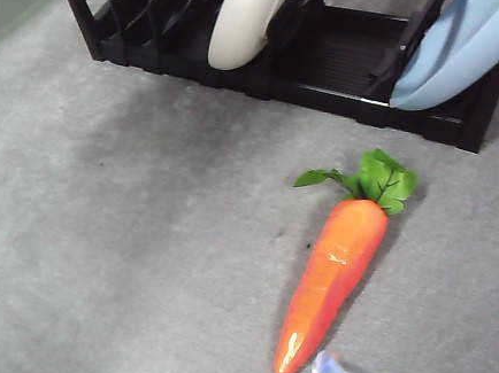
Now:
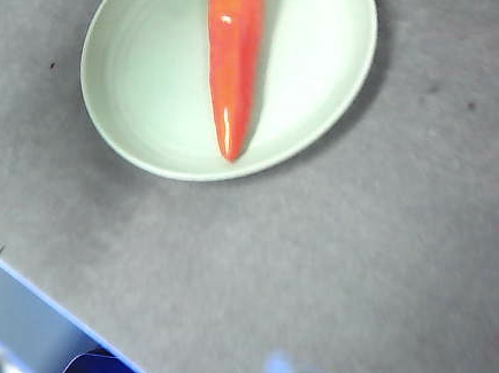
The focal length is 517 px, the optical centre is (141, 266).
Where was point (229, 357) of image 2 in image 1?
out of view
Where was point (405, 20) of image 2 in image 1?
[261, 185]
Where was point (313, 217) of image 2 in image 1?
[194, 336]
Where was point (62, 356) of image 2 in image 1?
out of view
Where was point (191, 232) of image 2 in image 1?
[96, 352]
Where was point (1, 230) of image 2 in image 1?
out of view
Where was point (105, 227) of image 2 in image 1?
[23, 350]
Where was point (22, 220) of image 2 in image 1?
out of view
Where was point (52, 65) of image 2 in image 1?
out of view
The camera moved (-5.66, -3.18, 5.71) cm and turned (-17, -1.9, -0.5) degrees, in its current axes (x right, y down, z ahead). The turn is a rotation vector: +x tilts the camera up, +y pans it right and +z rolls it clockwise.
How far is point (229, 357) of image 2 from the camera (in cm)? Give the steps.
In image 1: out of view, so can't triangulate
Depth: about 32.7 cm
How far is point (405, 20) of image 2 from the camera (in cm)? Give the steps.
In image 1: (261, 185)
Lens distortion: small
Without the rotation = (261, 185) rotated by (17, 1.9, 0.5) degrees = (294, 15)
Parallax in x = 294 - 405 = -111 px
Pixels from centre = 294 - 141 = 153 px
Depth = (focal length * move right - pixels from centre * move ahead) / parallax = (517 * (-5.66) - 153 * 5.71) / (-111) = (-2926.22 - 873.63) / (-111) = -3799.85 / (-111) = 34.2 cm
